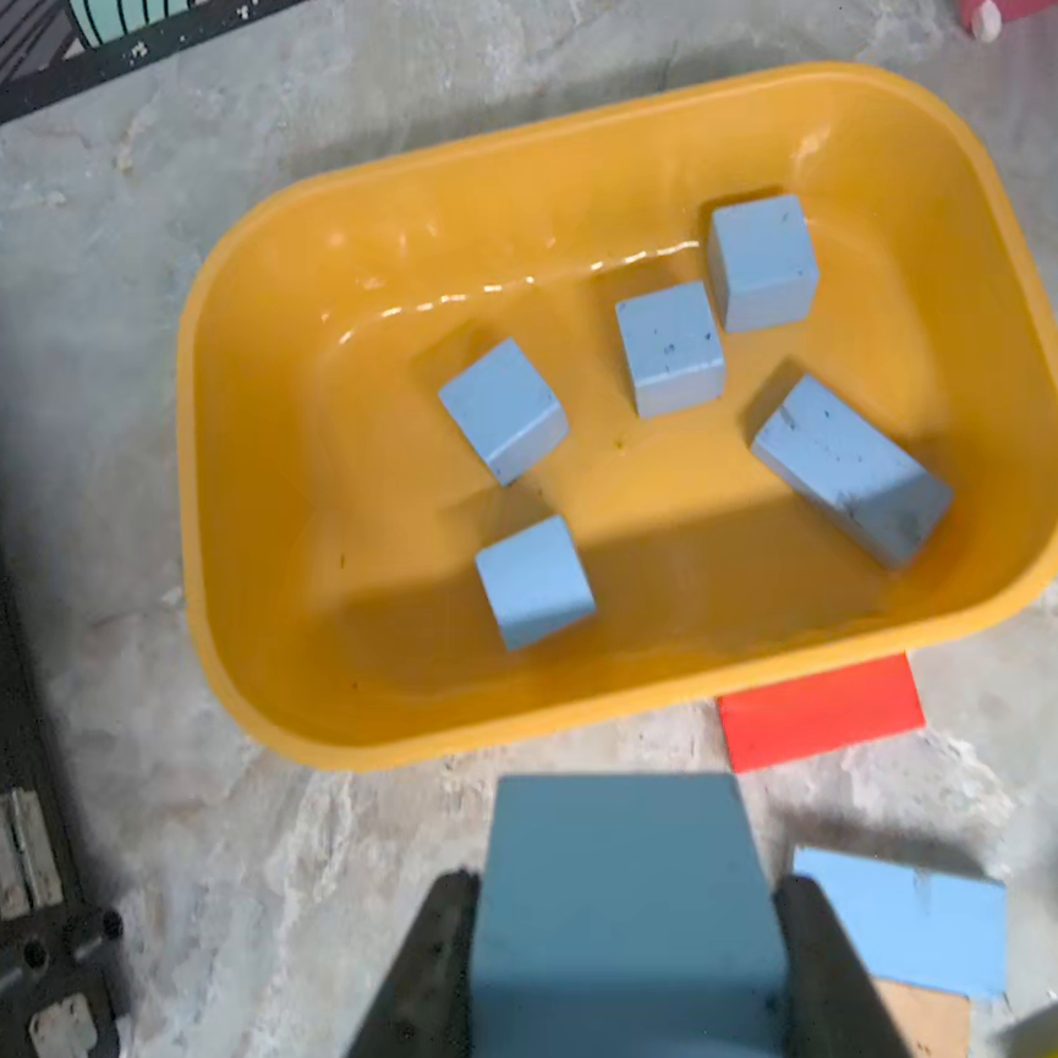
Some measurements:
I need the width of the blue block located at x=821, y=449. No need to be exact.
3 centimetres
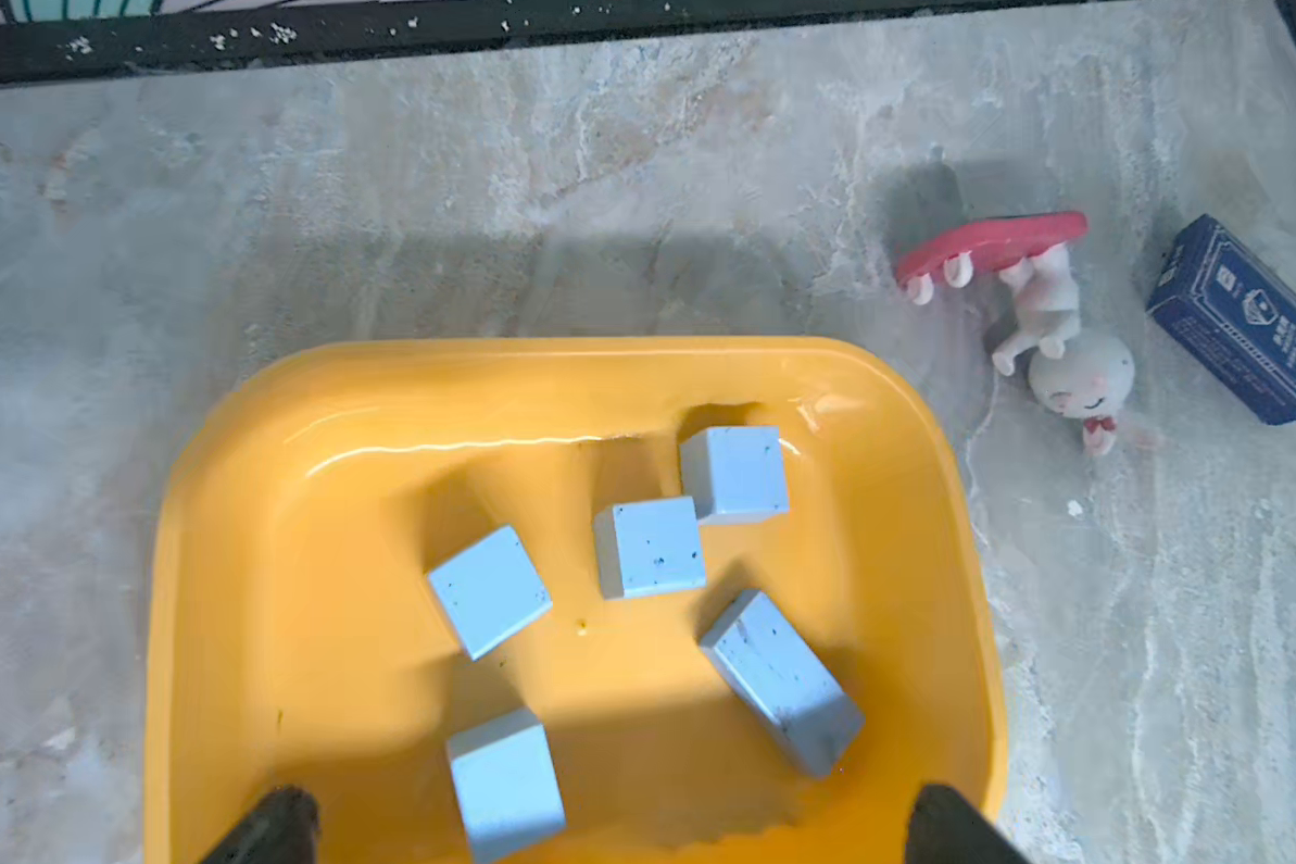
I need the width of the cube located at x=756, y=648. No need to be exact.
3 centimetres
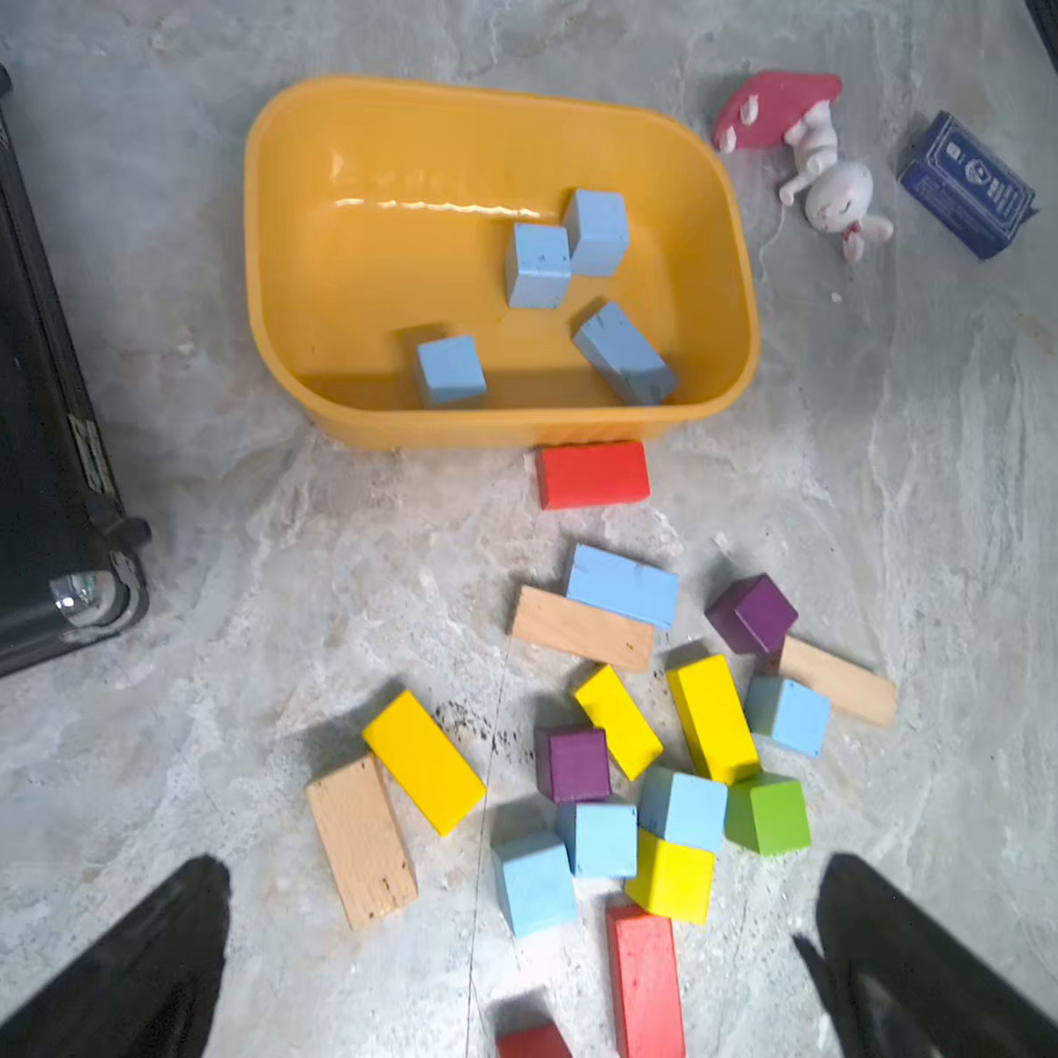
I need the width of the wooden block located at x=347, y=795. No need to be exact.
3 centimetres
